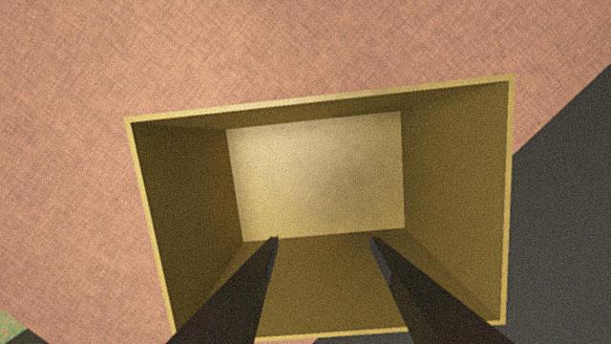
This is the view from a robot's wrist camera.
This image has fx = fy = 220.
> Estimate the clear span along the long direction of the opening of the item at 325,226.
0.272 m
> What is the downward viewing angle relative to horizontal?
81°
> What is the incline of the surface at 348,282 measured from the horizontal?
90°
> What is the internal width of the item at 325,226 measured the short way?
0.188 m
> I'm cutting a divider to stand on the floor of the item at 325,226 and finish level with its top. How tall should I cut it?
0.189 m
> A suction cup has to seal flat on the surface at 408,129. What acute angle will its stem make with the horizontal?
0°
